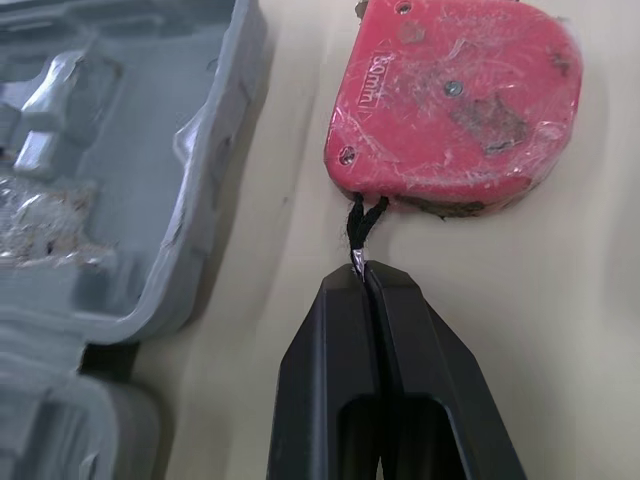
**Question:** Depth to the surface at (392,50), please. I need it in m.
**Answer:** 0.104

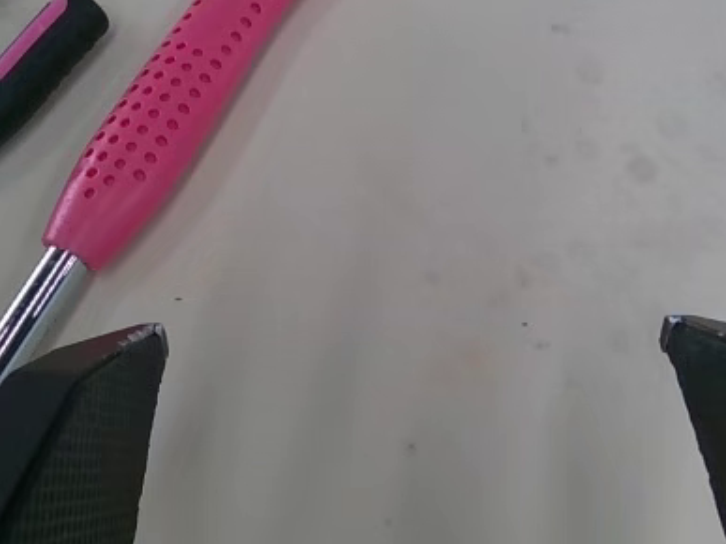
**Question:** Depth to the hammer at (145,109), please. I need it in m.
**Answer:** 0.169

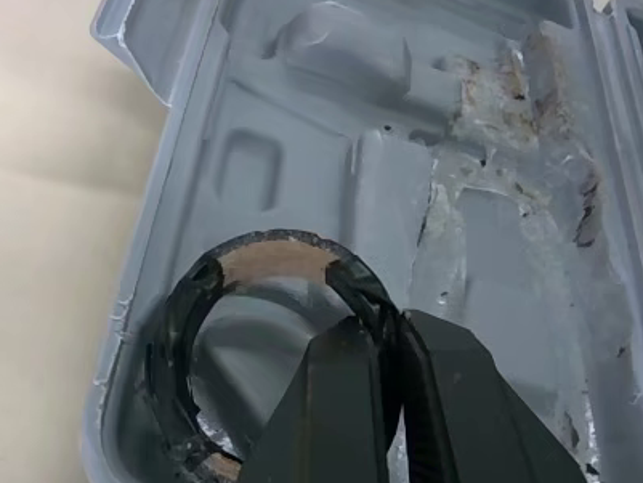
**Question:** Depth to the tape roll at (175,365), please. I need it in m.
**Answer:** 0.097

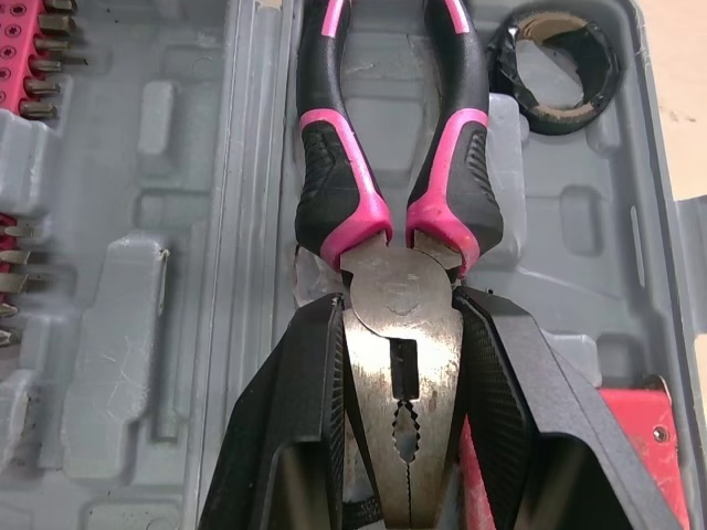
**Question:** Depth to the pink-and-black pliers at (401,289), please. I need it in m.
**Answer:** 0.088

